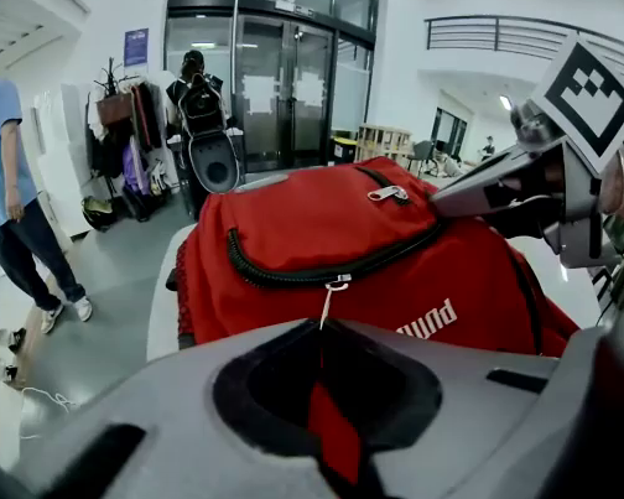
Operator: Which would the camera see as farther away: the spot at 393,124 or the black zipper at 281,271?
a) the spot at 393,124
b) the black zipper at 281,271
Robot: a)
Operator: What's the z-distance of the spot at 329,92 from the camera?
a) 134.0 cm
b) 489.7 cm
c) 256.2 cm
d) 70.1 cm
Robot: c)
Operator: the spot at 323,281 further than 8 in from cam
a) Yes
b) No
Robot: b)
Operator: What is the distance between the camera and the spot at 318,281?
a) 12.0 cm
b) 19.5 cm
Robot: a)
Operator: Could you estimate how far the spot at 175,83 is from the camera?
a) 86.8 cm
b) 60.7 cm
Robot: a)
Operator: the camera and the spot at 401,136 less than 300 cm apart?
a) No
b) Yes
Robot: b)
